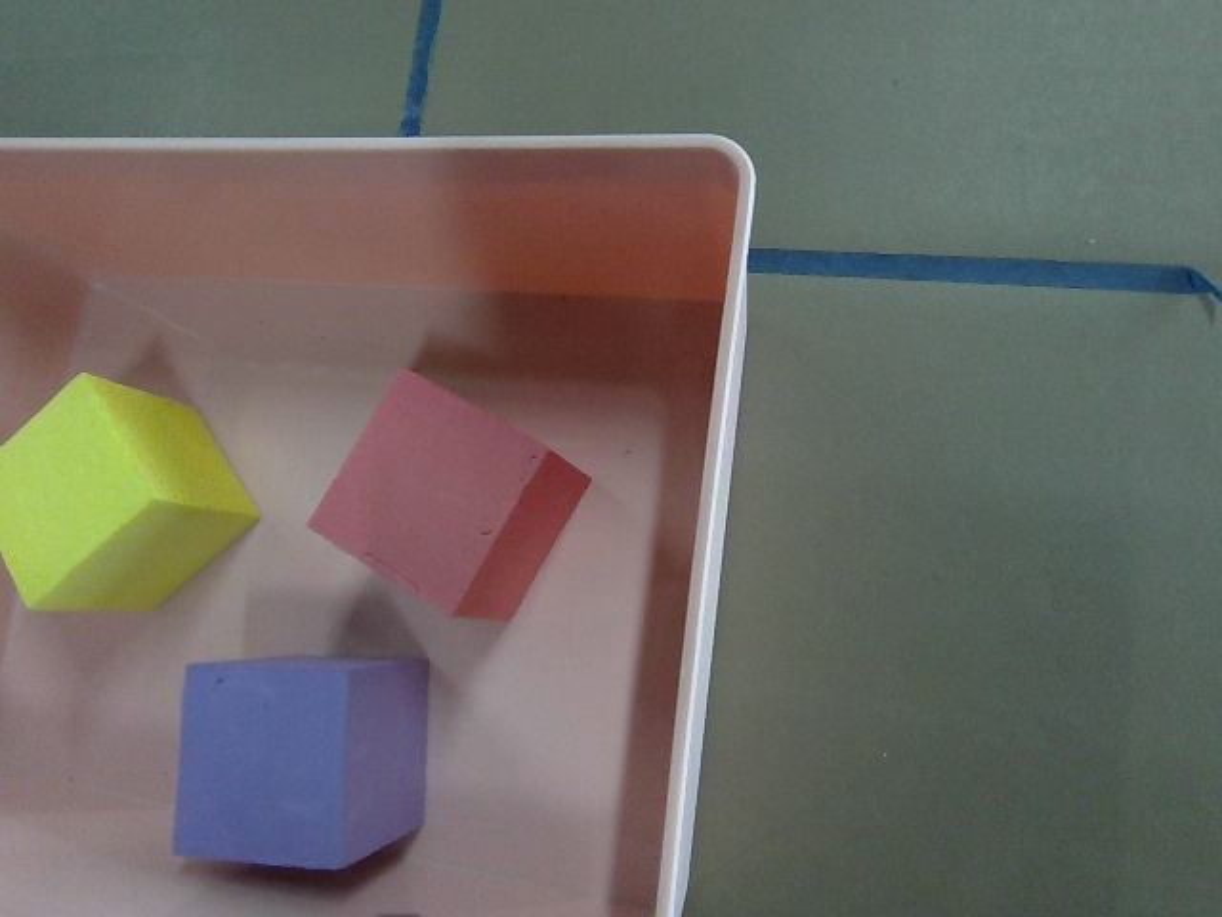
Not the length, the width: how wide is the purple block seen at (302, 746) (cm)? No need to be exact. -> That'd be about 8cm.
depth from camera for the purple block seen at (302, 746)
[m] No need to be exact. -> Its depth is about 0.28m.
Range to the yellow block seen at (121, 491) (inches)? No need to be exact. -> The yellow block seen at (121, 491) sits about 12in away.
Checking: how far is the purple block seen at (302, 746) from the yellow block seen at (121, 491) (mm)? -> About 114mm, straight-line.
